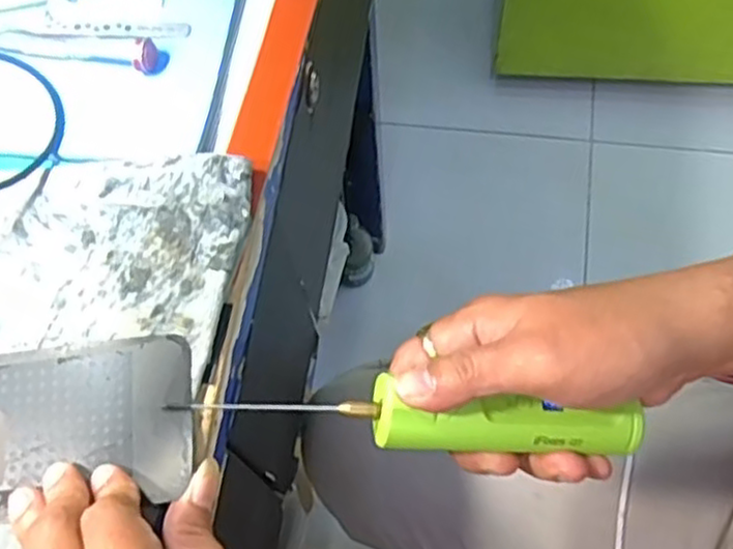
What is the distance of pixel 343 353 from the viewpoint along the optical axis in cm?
124.6

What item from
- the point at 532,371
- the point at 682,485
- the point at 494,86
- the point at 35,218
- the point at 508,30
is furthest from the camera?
the point at 494,86

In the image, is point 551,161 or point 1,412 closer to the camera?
point 1,412

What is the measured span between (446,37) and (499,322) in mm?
1305

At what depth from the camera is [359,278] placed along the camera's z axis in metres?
1.176

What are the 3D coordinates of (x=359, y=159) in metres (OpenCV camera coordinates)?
(-0.010, -0.155, 0.989)

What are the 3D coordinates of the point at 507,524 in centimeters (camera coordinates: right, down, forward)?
(9.6, 17.0, 50.8)

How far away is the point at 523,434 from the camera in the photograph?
337 mm

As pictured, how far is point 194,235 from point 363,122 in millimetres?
630

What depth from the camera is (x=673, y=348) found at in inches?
12.28

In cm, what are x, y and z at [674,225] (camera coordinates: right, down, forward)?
(52.7, -8.4, 130.5)

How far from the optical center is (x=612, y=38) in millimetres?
1245

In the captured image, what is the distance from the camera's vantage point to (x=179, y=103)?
385mm

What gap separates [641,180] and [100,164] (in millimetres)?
1135

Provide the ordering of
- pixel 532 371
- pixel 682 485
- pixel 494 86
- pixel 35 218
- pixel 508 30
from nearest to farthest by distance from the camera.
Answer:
pixel 532 371, pixel 35 218, pixel 682 485, pixel 508 30, pixel 494 86

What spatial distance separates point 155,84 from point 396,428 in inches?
8.85

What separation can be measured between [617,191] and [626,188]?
0.017 m

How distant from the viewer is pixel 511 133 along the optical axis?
1.332m

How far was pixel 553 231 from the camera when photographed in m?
1.318

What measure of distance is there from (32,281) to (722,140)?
4.154ft

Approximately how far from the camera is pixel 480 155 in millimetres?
1317

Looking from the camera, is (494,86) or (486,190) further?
(494,86)
